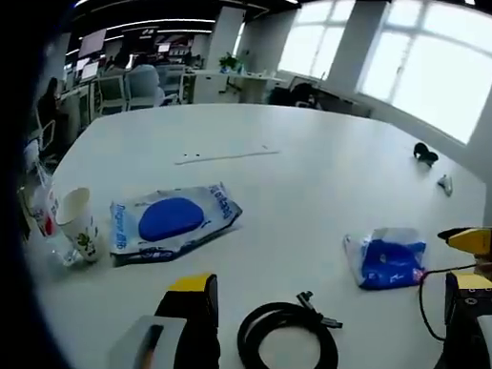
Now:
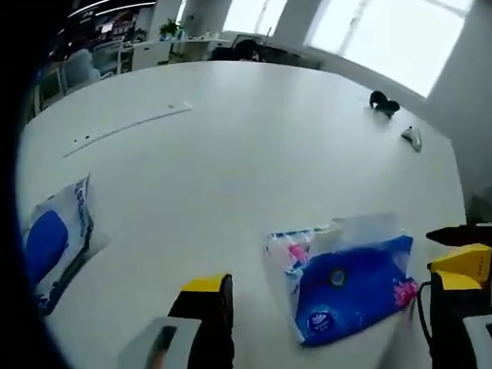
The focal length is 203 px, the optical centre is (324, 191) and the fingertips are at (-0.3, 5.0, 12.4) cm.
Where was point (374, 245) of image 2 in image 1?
[403, 244]
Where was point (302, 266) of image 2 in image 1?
[367, 243]
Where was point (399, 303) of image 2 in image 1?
[416, 279]
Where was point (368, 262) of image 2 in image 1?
[399, 253]
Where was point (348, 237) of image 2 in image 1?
[389, 236]
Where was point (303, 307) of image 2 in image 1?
[365, 267]
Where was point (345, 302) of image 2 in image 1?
[386, 271]
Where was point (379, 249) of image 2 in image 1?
[405, 247]
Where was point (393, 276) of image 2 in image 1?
[413, 265]
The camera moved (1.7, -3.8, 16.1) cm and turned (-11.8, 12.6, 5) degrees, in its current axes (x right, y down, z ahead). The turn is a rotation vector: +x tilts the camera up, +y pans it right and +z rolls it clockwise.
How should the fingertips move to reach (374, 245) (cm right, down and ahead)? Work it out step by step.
Match in image 1: (403, 244)
Lens distortion: small
Without the rotation = (403, 244) rotated by (11.8, -12.6, -5) degrees = (356, 195)
Shift in y = 195 − 245 = -50 px
Pixels from centre = 195 − 191 = 4 px
Depth = (focal length × move down − pixels from centre × move ahead) ÷ shift = (203 × (-3.8) − 4 × 16.1) ÷ (-50) = (-771.4 − 64.4) ÷ (-50) = -835.8 ÷ (-50) = 16.7 cm
Right of the camera ≈ 4.3 cm
Down from the camera ≈ 4.7 cm
From the fingertips = (right, down, depth) − fingertips = (4.3, 4.7, 16.7) − (-0.3, 5.0, 12.4) = (4.6, -0.3, 4.3) cm
Would closing now pinch that exact spot? no
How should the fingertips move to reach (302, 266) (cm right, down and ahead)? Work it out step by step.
Match in image 1: (367, 243)
Lens distortion: small
Without the rotation = (367, 243) rotated by (11.8, -12.6, -5) degrees = (323, 198)
Shift in y = 198 − 266 = -68 px
Pixels from centre = 198 − 191 = 7 px
Depth = (focal length × move down − pixels from centre × move ahead) ÷ shift = (203 × (-3.8) − 7 × 16.1) ÷ (-68) = (-771.4 − 112.7) ÷ (-68) = -884.1 ÷ (-68) = 13.0 cm
Right of the camera ≈ -1.6 cm
Down from the camera ≈ 5.1 cm
From the fingertips = (right, down, depth) − fingertips = (-1.6, 5.1, 13.0) − (-0.3, 5.0, 12.4) = (-1.3, 0.1, 0.6) cm
Would closing now pinch that exact spot? maybe
